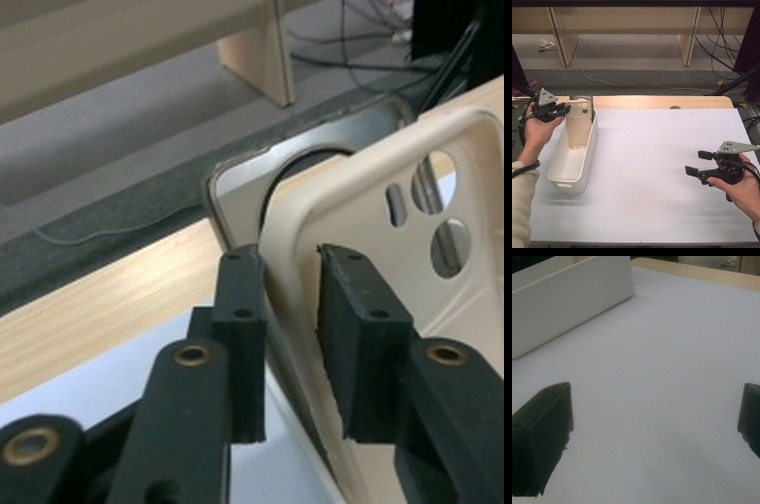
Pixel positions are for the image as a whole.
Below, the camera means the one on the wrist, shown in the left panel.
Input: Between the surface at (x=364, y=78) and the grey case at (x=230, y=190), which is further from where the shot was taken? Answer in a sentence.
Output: It would be the surface at (x=364, y=78).
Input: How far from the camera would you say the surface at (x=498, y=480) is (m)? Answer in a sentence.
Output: I'd estimate 0.048 m.
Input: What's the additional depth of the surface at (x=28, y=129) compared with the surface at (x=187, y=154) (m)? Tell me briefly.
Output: About 0.389 m further away.
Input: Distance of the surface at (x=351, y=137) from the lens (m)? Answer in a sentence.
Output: I'd say 0.157 m.
